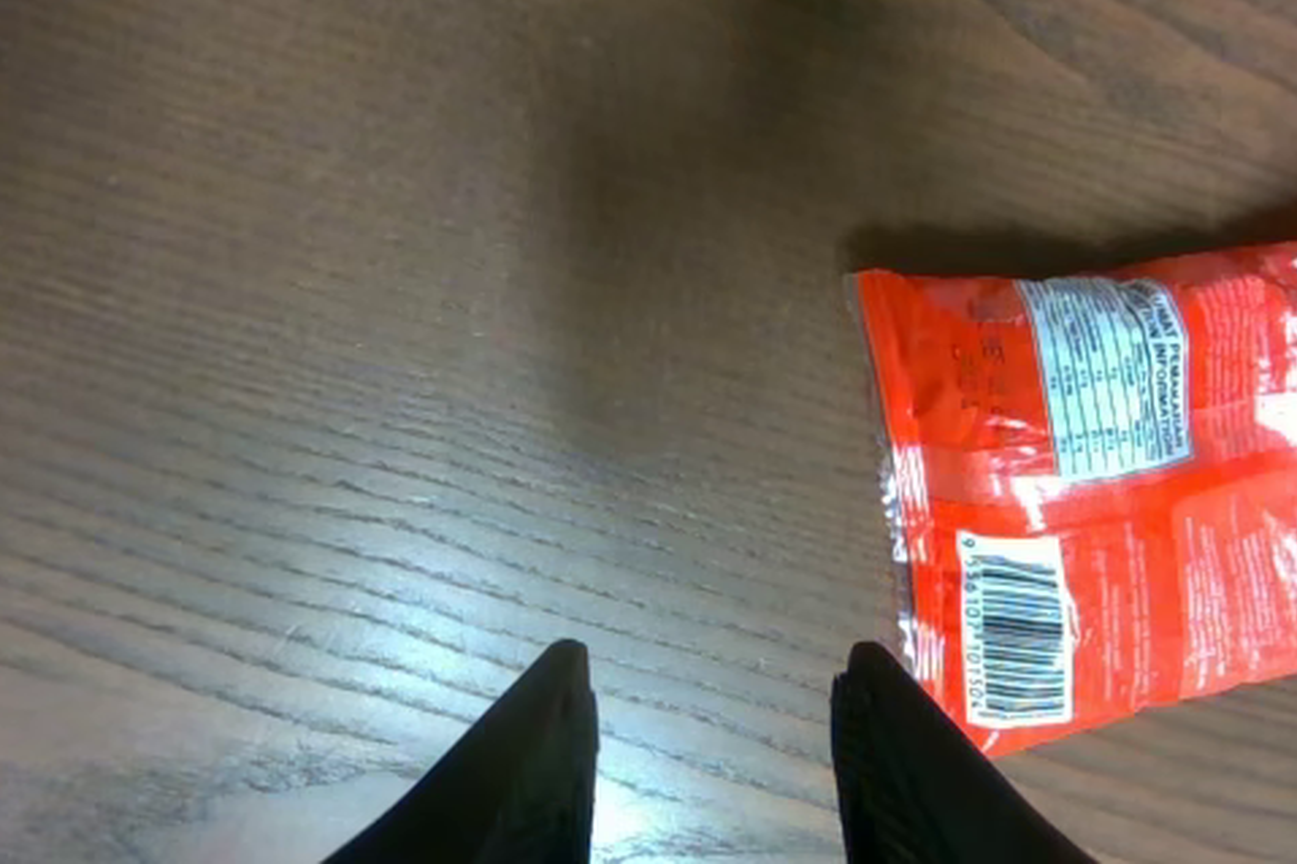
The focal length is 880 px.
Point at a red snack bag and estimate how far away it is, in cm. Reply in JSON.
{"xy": [1208, 432], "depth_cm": 18.0}
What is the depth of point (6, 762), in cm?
18.2
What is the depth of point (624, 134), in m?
0.190
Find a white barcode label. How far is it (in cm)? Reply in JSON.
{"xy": [1016, 608], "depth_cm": 18.2}
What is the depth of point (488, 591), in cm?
19.2
